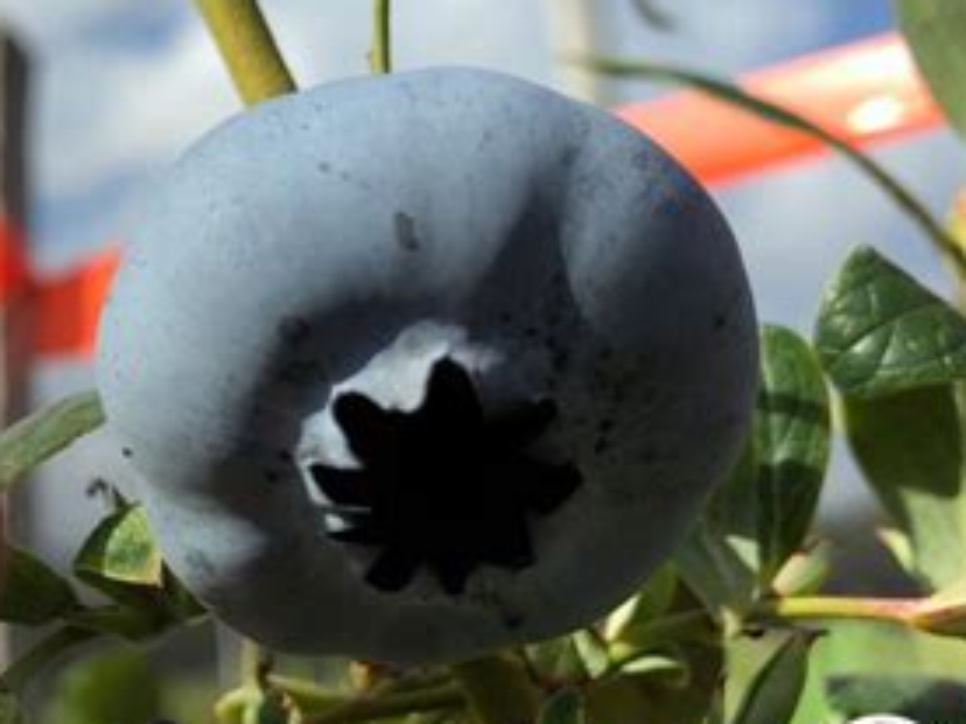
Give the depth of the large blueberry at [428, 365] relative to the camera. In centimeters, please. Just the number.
13.7
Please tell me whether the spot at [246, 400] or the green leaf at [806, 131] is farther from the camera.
green leaf at [806, 131]
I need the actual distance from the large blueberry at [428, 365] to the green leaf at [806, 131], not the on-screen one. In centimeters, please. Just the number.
5.4
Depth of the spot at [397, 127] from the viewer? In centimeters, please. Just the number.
13.7
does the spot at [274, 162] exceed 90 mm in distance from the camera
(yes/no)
yes
